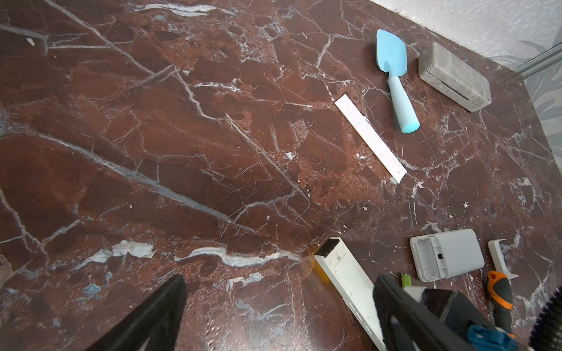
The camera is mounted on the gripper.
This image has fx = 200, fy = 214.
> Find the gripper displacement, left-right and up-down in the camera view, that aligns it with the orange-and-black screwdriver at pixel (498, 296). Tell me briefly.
That's 317 millimeters right and 185 millimeters down.
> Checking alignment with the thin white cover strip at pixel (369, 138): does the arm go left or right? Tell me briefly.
Right.
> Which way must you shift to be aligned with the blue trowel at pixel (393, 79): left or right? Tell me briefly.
Right for the blue trowel at pixel (393, 79).
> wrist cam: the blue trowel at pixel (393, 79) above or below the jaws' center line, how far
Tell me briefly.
Moving 73 millimeters up aligns it.
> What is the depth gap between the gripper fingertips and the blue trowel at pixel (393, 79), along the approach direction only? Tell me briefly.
Roughly 313 millimeters ahead of the tips.
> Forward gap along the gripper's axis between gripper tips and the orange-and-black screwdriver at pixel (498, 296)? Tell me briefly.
Estimated 114 millimeters.
